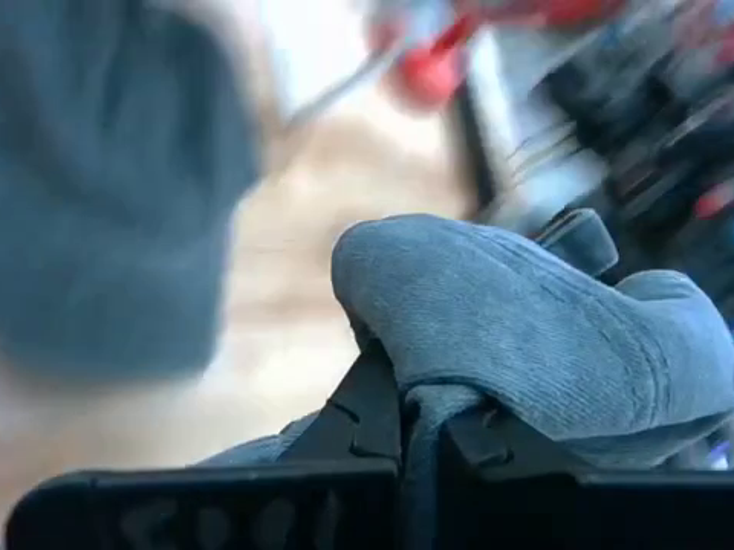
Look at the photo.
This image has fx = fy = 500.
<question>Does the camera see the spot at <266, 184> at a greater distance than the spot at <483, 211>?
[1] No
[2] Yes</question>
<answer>[1]</answer>
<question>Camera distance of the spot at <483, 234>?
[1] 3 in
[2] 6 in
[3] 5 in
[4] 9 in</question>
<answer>[3]</answer>
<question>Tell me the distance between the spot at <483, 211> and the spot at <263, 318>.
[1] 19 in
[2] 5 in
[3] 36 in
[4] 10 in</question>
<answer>[1]</answer>
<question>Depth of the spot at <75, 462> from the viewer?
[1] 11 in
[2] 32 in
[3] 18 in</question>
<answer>[1]</answer>
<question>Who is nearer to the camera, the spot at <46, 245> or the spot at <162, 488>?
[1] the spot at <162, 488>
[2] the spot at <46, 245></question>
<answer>[1]</answer>
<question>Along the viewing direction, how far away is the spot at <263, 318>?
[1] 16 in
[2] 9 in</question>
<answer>[1]</answer>
